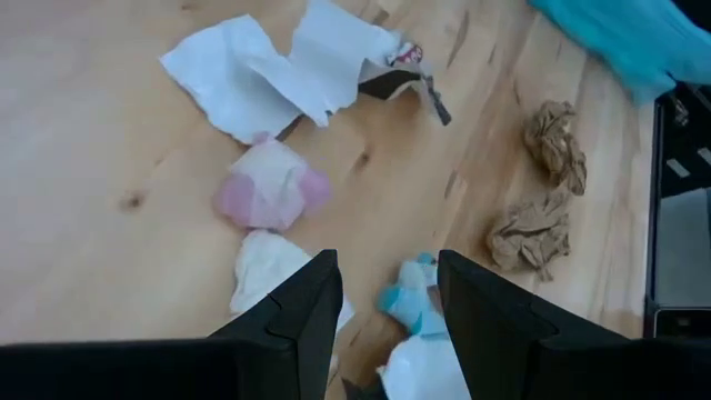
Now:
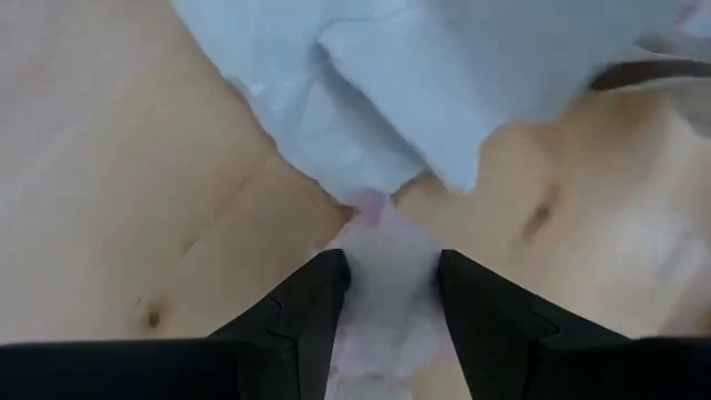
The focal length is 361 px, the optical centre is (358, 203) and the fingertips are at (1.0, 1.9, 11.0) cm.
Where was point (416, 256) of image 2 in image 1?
[291, 166]
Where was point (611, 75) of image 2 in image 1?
[379, 84]
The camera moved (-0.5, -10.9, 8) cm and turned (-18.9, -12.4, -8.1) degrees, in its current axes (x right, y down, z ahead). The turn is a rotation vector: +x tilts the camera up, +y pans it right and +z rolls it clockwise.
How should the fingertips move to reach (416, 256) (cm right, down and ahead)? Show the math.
Same point in image 1: (291, 166)
Lens distortion: small
With the camera's turn undone = (291, 166) rotated by (18.9, 12.4, 8.1) degrees = (383, 34)
Shift in y = 34 − 256 = -222 px
Pixels from centre = 34 − 203 = -169 px
Depth = (focal length × move down − pixels from centre × move ahead) ÷ shift = (361 × (-10.9) − (-169) × 8) ÷ (-222) = (-3934.9 − (-1352)) ÷ (-222) = -2582.9 ÷ (-222) = 11.6 cm
Right of the camera = (x − centre x) × depth ÷ focal length = (416 − 358) × 11.6 ÷ 361 = 1.9 cm
Down from the camera = (y − centre y) × depth ÷ focal length = (256 − 203) × 11.6 ÷ 361 = 1.7 cm
Offset = (right, down, depth) − fingertips = (1.9, 1.7, 11.6) − (1.0, 1.9, 11.0) = (0.9, -0.2, 0.6) cm
Would closing now pinch that exact spot? maybe
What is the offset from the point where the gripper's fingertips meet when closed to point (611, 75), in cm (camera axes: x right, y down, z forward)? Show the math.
Same point in image 1: (379, 84)
Lens distortion: small
With the camera's turn undone = (379, 84) rotated by (18.9, 12.4, 8.1) degrees = (503, -69)
Shift in y = -69 − 75 = -144 px
Pixels from centre = -69 − 203 = -272 px
Depth = (focal length × move down − pixels from centre × move ahead) ÷ shift = (361 × (-10.9) − (-272) × 8) ÷ (-144) = (-3934.9 − (-2176)) ÷ (-144) = -1758.9 ÷ (-144) = 12.2 cm
Right of the camera ≈ 8.7 cm
Down from the camera ≈ -4.4 cm
Offset = (right, down, depth) − fingertips = (8.7, -4.4, 12.2) − (1.0, 1.9, 11.0) = (7.7, -6.3, 1.2) cm
Would closing now pinch that exact spot? no
